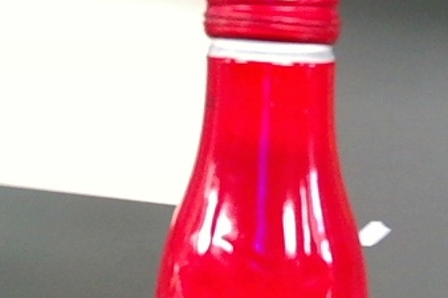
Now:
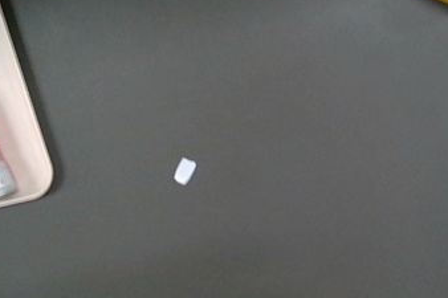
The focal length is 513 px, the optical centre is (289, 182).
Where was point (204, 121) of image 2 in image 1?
[413, 189]
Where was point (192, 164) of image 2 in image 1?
[385, 230]
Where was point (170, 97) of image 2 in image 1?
[387, 153]
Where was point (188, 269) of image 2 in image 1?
out of view
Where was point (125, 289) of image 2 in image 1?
out of view
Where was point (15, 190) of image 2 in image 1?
hidden
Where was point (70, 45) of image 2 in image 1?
hidden
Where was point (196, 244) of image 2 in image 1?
out of view
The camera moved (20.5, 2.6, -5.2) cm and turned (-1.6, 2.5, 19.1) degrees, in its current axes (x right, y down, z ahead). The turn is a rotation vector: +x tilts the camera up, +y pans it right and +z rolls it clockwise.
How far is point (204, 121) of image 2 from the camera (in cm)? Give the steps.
Same point in image 1: (413, 189)
Lens distortion: small
Without the rotation = (413, 189) rotated by (1.6, -2.5, -19.1) degrees = (383, 138)
Disparity in x = 383 - 204 = 179 px
Pixels from centre = 383 - 289 = 94 px
Depth = (focal length * move right - pixels from centre * move ahead) / disparity = (513 * 20.5 - 94 * (-5.2)) / 179 = (10516.5 - (-488.8)) / 179 = 11005.3 / 179 = 61.5 cm
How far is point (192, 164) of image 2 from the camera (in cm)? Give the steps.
Same point in image 1: (385, 230)
Lens distortion: small
Without the rotation = (385, 230) rotated by (1.6, -2.5, -19.1) degrees = (370, 185)
Disparity in x = 370 - 192 = 178 px
Pixels from centre = 370 - 289 = 81 px
Depth = (focal length * move right - pixels from centre * move ahead) / disparity = (513 * 20.5 - 81 * (-5.2)) / 178 = (10516.5 - (-421.2)) / 178 = 10937.7 / 178 = 61.4 cm
